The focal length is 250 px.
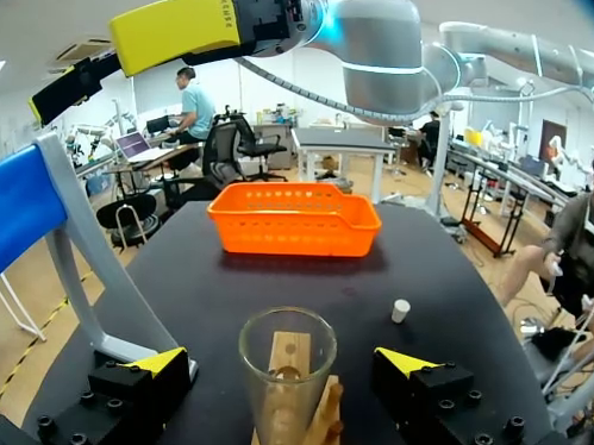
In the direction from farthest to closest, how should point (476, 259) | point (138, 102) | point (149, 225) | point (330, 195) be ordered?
point (138, 102)
point (476, 259)
point (149, 225)
point (330, 195)

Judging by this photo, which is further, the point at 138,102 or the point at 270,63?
the point at 138,102

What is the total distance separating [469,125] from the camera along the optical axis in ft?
14.383

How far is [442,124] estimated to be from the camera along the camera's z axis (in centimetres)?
191.4

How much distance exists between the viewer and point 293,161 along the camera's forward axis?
393.2 centimetres

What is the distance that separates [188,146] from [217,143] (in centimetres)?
69.7

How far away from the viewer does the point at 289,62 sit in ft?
13.837

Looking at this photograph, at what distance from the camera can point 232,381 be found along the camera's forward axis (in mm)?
225

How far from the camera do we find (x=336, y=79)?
4.374m

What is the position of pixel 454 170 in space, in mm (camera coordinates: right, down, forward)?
(3116, -1133, 4270)

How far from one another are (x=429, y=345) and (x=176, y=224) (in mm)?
571

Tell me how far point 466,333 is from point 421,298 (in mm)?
93

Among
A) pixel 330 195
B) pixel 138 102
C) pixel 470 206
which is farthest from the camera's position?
pixel 138 102

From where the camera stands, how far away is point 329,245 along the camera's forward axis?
1.395 ft

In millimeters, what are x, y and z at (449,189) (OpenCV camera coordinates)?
(2364, -585, 3409)

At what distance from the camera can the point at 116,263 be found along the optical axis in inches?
6.48

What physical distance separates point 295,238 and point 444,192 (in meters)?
3.669

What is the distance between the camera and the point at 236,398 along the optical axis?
0.207 metres

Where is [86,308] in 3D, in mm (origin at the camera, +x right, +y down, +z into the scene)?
(-243, 90, 203)

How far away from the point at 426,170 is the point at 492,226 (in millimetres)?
2065

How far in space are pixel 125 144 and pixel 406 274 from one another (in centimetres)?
216.5

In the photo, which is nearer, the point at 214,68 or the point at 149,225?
the point at 149,225

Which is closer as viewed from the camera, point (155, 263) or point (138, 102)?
point (155, 263)
